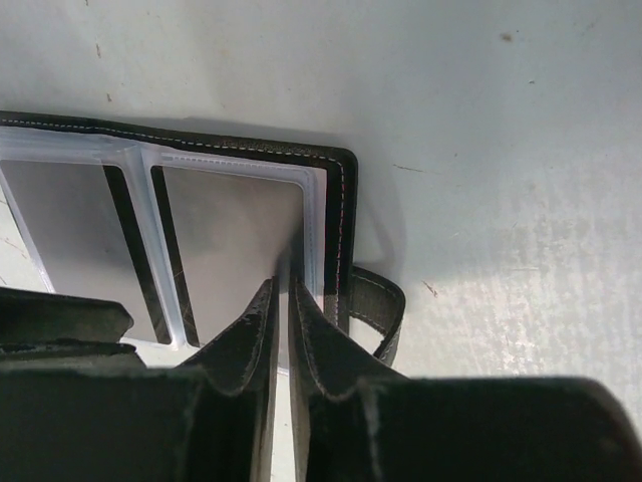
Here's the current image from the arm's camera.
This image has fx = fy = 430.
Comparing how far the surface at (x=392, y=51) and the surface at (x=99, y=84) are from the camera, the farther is the surface at (x=99, y=84).
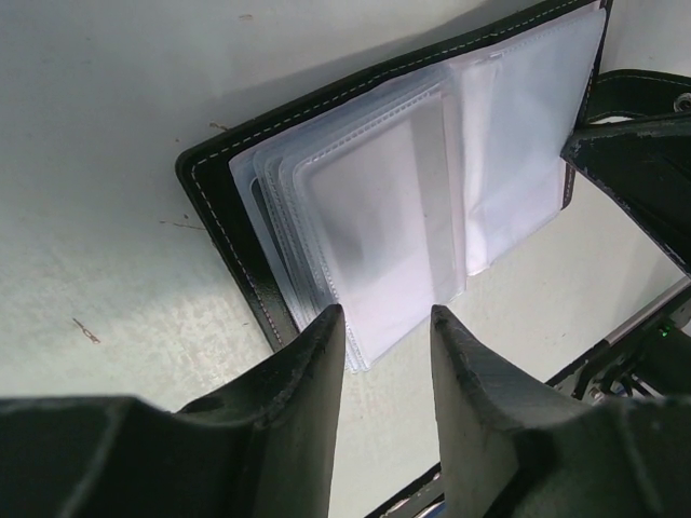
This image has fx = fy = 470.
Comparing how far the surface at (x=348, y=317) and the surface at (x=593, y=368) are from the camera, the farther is the surface at (x=593, y=368).
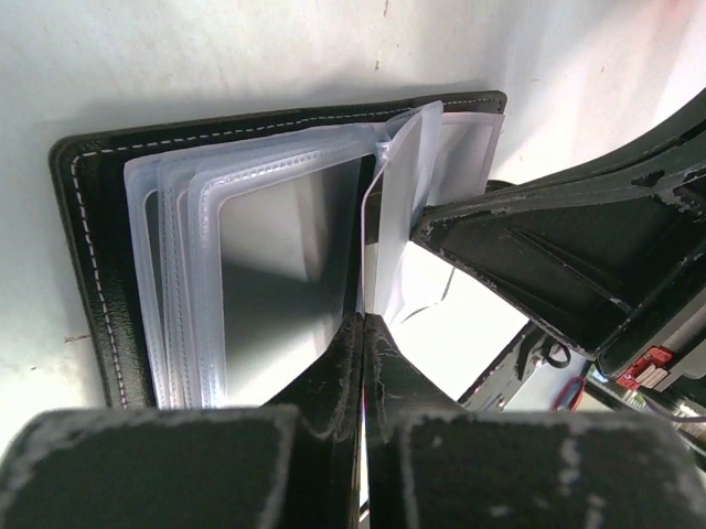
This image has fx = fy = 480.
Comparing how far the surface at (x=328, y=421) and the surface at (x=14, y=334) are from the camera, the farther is the surface at (x=14, y=334).
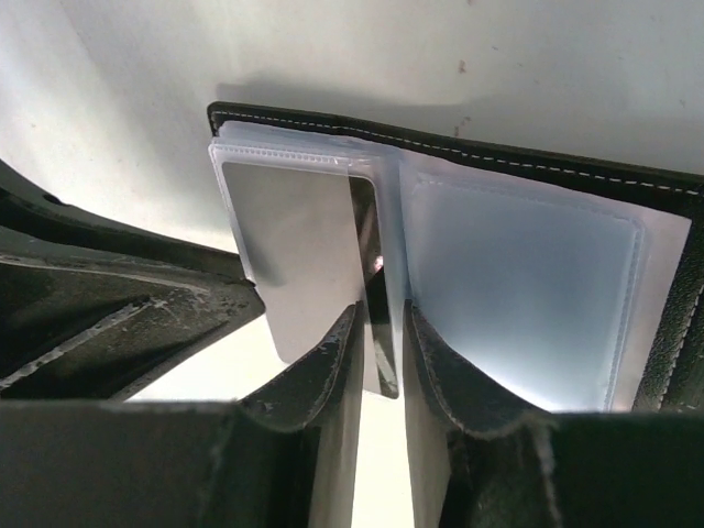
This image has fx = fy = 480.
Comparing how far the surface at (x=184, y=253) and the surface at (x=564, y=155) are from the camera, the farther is the surface at (x=184, y=253).
